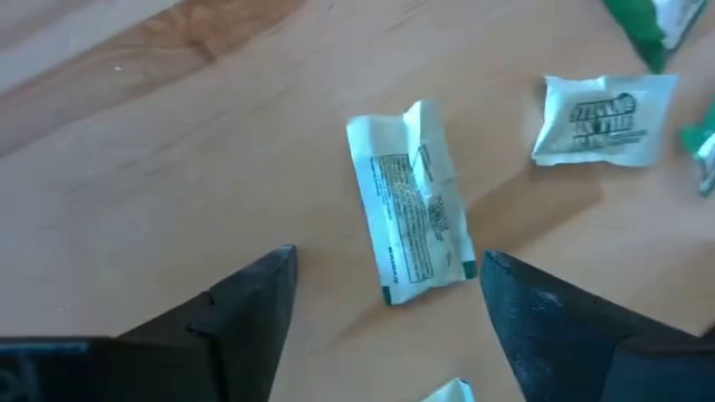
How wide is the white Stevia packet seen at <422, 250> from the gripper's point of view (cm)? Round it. 3
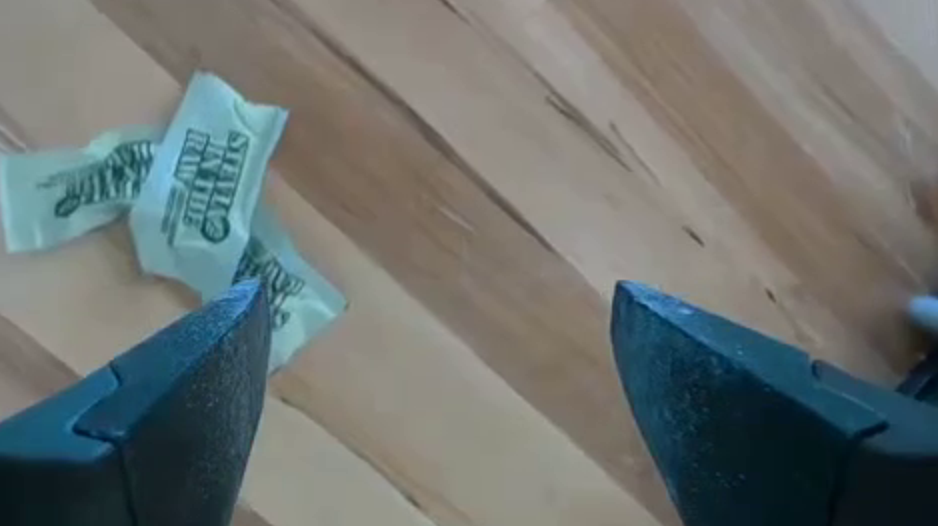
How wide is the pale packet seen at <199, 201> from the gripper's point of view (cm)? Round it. 3
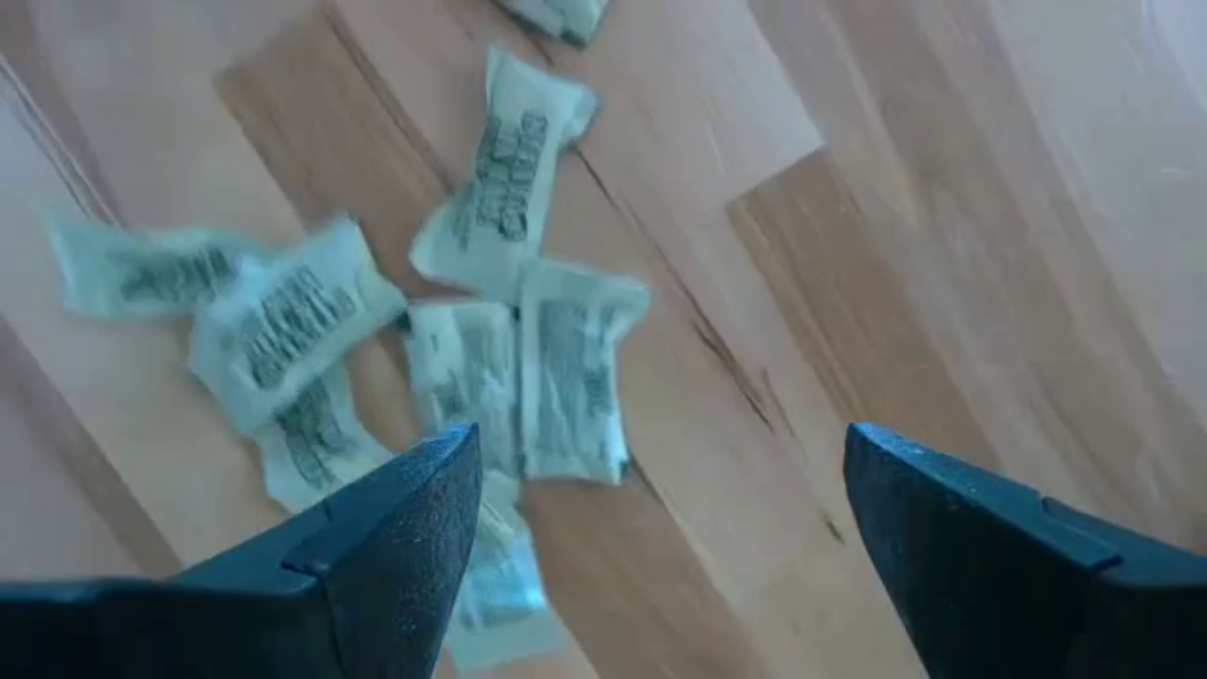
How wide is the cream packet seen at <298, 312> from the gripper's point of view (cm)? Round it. 3
